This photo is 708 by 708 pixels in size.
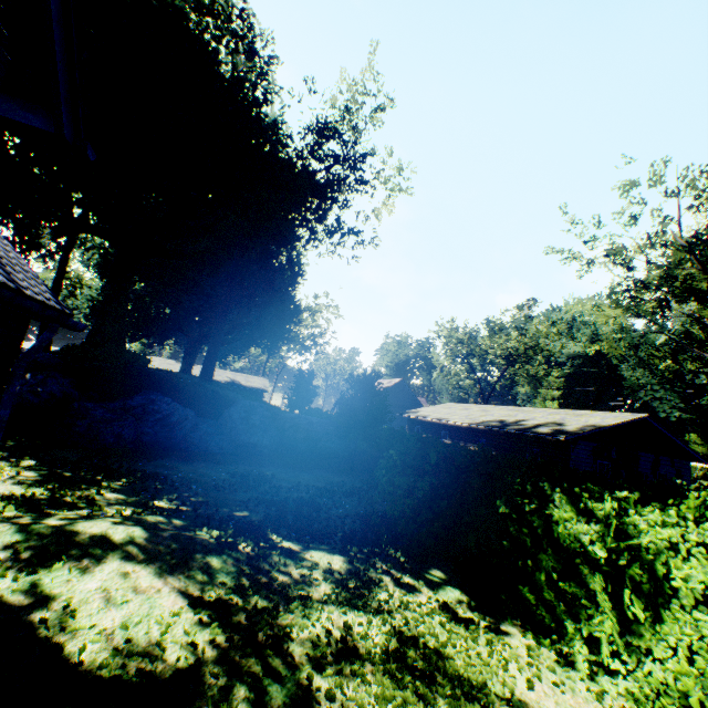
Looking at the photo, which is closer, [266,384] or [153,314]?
[153,314]

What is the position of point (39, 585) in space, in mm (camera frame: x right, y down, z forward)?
(-3695, 2721, 4156)

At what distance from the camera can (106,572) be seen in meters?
4.60

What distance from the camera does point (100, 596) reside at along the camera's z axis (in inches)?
165

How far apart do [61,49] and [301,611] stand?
23.8 ft

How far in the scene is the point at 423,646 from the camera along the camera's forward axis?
471 cm

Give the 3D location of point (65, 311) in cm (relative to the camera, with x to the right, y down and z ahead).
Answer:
(-418, -62, 513)

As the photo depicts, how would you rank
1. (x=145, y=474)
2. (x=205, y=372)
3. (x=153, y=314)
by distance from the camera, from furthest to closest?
(x=153, y=314) → (x=205, y=372) → (x=145, y=474)

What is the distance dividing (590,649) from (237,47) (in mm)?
31730

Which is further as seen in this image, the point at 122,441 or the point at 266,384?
the point at 266,384

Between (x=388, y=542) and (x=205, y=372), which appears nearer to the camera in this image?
(x=388, y=542)

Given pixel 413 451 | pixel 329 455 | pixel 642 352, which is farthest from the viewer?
pixel 642 352

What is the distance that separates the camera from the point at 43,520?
5785mm

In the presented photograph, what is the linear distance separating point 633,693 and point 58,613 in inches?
268

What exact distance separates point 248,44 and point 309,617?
31.2 m

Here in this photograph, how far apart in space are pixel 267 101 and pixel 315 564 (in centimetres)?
2887

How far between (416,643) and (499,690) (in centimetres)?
105

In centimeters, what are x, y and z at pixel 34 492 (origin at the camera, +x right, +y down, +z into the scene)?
(-675, 294, 749)

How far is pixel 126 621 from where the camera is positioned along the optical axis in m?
3.99

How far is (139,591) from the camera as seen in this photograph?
4465 mm

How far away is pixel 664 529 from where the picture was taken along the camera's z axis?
4.78 meters

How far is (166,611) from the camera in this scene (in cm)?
429

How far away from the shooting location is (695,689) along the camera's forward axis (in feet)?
12.1
